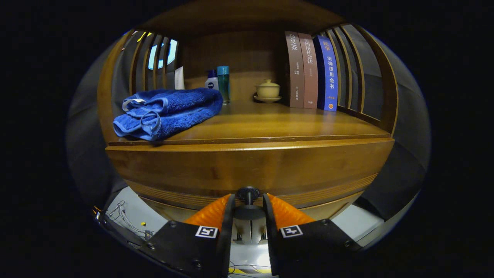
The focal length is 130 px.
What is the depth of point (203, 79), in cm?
38.6
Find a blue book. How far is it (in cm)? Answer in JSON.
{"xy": [328, 73], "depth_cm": 21.8}
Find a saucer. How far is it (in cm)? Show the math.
Location: (268, 100)
Opposite edges: (255, 99), (279, 99)
Size in pixels = 279 − 255 = 24 px
Actual size ≈ 6.9 cm
Distance from the camera = focal length × actual size ÷ size in pixels = 130 × 6.9 ÷ 24 = 37.4 cm
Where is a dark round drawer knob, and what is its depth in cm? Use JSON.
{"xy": [247, 193], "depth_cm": 12.5}
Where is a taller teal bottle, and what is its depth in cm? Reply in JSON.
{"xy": [223, 83], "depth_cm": 33.2}
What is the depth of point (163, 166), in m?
0.117
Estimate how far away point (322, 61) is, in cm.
20.7
